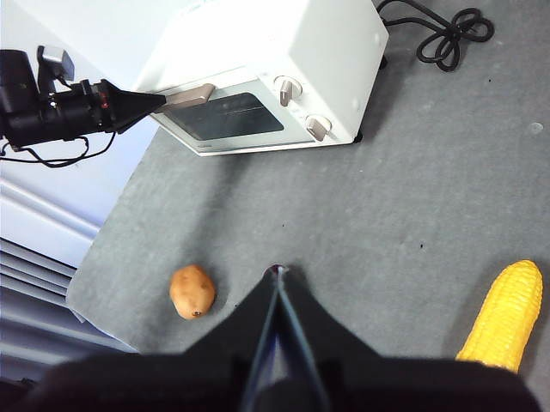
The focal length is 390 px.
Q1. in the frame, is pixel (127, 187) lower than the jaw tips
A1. no

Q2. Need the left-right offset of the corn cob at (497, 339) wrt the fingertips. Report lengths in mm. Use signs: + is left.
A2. -180

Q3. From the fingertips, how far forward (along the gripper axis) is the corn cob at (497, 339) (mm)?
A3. 146

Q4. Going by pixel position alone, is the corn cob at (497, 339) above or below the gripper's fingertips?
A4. below

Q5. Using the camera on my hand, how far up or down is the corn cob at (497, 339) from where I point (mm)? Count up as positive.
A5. -150

